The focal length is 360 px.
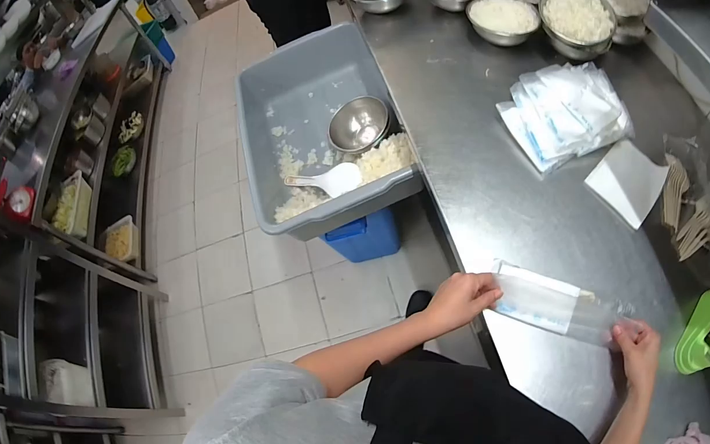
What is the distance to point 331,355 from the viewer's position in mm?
417

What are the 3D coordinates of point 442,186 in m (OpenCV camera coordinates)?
(0.148, -0.059, 0.586)

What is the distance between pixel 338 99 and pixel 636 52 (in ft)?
2.919

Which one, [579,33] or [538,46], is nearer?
[579,33]

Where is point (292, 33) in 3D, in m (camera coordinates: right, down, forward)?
(-0.264, -0.730, 1.241)

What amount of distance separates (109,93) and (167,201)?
761 mm

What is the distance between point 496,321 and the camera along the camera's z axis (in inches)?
18.99

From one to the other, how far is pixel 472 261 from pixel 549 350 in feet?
0.604

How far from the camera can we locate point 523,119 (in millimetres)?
558

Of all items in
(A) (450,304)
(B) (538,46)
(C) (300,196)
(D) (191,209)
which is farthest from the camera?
(D) (191,209)

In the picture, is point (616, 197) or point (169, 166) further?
point (169, 166)

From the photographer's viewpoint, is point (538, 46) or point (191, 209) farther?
point (191, 209)

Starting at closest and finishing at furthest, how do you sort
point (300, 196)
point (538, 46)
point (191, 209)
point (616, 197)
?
point (616, 197)
point (538, 46)
point (300, 196)
point (191, 209)

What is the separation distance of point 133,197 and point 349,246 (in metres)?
1.328

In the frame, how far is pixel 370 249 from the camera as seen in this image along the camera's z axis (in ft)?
4.198

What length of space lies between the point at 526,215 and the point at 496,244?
2.82 inches

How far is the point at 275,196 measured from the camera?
89.1 centimetres

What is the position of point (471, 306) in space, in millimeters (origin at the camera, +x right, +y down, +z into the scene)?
(150, 112, 441)

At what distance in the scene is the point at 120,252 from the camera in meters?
1.499

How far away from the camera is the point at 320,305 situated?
1411mm

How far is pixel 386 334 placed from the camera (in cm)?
42.7

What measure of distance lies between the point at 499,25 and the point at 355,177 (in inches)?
18.58

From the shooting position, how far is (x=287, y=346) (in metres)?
1.376
